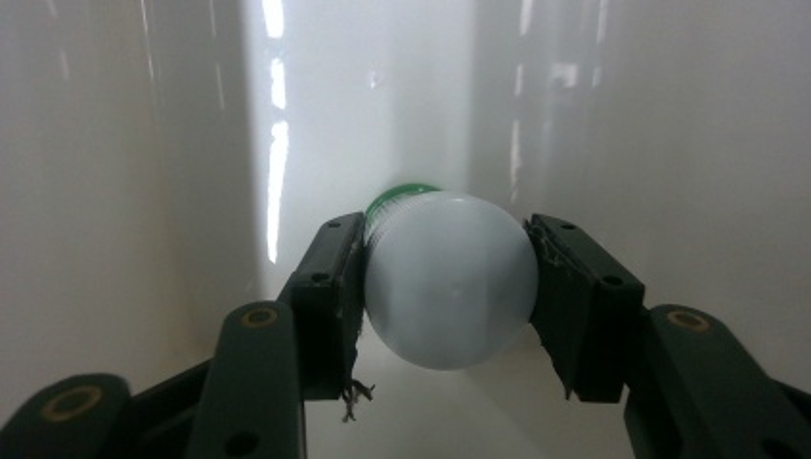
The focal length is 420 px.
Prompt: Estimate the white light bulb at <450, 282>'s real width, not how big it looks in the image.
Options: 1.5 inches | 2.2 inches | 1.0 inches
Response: 1.5 inches

